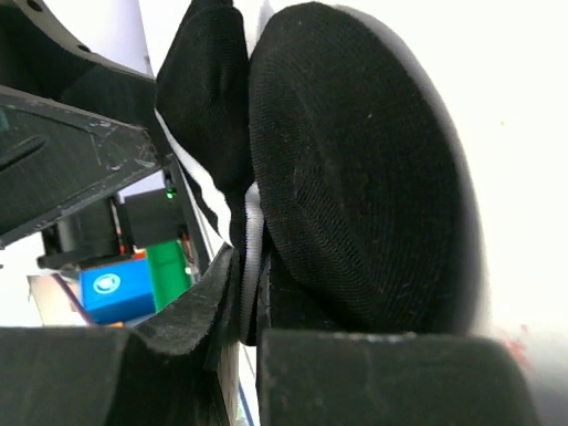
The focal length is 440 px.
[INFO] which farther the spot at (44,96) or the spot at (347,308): The spot at (44,96).
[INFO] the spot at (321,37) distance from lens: 7.7 cm.
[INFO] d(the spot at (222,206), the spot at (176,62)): 4.4 cm.
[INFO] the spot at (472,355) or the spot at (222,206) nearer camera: The spot at (472,355).
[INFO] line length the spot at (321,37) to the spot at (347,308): 5.2 cm.
